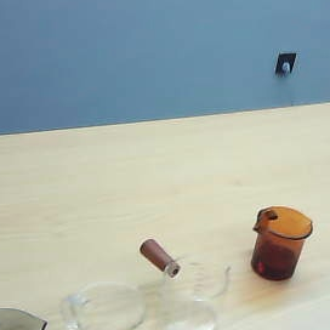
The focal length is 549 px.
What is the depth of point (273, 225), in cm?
57.1
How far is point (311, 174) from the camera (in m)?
0.80
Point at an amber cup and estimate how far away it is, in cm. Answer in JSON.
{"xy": [280, 244], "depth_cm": 56.2}
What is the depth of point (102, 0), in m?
1.76
